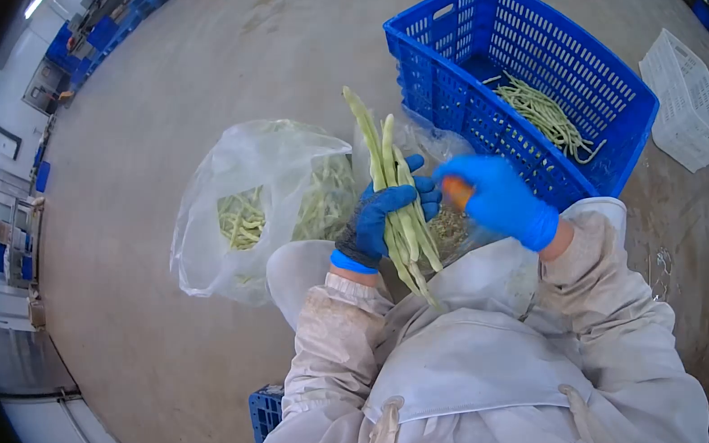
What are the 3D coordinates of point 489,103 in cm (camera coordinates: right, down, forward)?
(27.8, -25.1, 49.8)

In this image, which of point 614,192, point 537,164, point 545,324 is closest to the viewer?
point 545,324

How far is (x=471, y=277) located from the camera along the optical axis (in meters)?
0.544

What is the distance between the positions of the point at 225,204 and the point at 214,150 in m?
0.168

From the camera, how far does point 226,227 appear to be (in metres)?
0.746

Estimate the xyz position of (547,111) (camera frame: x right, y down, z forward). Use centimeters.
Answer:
(69.3, -41.0, 77.6)

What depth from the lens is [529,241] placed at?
24.5 cm

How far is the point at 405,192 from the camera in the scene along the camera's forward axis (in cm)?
33.8

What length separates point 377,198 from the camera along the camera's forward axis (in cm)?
33.7

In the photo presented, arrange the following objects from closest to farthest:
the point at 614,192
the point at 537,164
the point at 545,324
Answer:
1. the point at 545,324
2. the point at 614,192
3. the point at 537,164

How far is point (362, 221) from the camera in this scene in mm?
341

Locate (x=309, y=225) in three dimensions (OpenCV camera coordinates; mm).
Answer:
(-107, 9, 659)

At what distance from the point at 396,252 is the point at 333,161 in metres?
0.400

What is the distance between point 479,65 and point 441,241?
80.8 centimetres

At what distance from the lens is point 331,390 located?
0.899 ft

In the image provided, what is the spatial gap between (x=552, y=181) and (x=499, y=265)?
23.1 cm

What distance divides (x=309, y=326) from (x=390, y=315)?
0.511 ft

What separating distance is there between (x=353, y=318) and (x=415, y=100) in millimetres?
728

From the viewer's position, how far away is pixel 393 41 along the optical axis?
1.997 ft

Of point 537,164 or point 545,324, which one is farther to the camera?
point 537,164

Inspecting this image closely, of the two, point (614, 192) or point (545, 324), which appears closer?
point (545, 324)

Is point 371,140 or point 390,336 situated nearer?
point 371,140

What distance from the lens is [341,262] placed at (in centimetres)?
36.2
